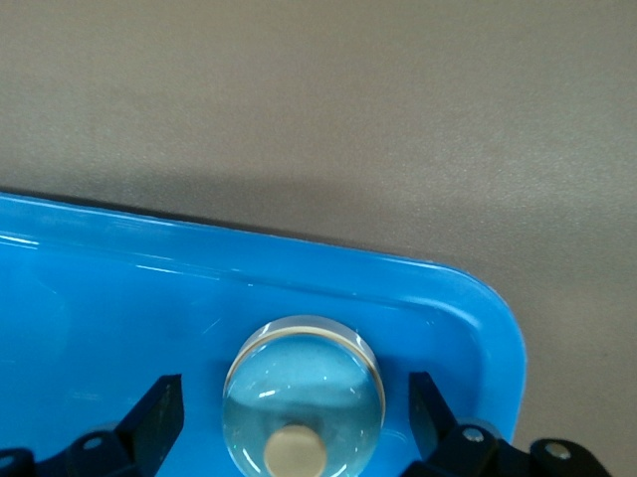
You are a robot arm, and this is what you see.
Tell me the distance between the camera and the spot at (x=231, y=374). A rough figure will do. -> 0.15 m
Give the range difference of the spot at (x=73, y=272) relative to the point seen at (x=298, y=423). A rough figure will do. -> 0.04 m
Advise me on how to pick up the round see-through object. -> Close the gripper gently on its beige knob or around its rim, since the clear part may be glass and could slip or crack.
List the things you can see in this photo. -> A blue tray, a round clear lid or dome with a pale rim and a beige knob, two black gripper fingers, and a grayish-brown surface.
For this image, determine the depth of the spot at (x=37, y=195). A rough figure will do. -> 0.16 m
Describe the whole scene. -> A shiny blue tray with a rounded corner sits on a plain grayish-brown surface. In the tray is a round, see-through object with a pale rim and a beige knob, and a black gripper finger reaches in on either side of it.
How far do you reckon the spot at (x=15, y=278) is from the point seen at (x=298, y=423)? A rough figure will do. -> 0.14 m
